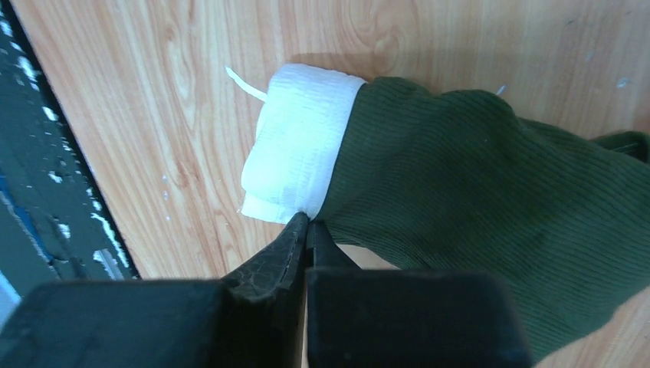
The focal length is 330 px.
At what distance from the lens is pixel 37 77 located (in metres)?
0.165

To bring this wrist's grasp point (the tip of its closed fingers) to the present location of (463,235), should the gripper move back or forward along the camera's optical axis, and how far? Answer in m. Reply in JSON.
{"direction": "back", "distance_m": 0.026}

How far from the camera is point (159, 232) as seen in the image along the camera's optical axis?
7.97 inches

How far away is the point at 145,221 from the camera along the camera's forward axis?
0.655 ft

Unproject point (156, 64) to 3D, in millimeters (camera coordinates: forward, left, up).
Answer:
(149, 75, 54)

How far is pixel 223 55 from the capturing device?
0.141m

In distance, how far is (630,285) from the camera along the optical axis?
0.112 meters

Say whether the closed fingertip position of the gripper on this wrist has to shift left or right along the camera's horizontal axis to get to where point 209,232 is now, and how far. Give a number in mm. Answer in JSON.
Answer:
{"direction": "left", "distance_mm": 60}

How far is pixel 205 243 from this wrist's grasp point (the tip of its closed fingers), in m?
0.084

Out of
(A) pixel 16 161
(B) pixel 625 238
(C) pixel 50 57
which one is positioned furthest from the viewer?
(A) pixel 16 161

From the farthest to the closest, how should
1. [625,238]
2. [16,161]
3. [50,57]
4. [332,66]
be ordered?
[16,161] > [50,57] > [332,66] > [625,238]

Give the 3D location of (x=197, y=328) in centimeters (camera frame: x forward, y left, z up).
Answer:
(3.2, 1.2, -1.4)

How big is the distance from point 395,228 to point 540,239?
0.051m

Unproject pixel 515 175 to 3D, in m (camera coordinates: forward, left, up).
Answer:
(0.111, -0.066, 0.002)

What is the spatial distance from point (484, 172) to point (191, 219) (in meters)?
0.156

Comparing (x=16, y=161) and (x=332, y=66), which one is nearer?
(x=332, y=66)

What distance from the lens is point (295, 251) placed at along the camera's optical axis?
0.100m

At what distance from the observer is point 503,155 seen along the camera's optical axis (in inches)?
4.37

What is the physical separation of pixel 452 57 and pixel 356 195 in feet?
0.215

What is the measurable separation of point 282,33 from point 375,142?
5.8cm

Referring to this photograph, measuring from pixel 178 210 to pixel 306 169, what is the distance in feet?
0.319

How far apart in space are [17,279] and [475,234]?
32.5 cm

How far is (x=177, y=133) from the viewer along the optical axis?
0.165 meters

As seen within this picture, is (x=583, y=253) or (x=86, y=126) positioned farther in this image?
(x=86, y=126)

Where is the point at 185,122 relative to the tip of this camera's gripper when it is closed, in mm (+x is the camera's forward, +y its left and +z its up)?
(12, 61, 47)

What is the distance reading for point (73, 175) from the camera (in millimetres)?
193

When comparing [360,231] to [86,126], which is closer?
[360,231]
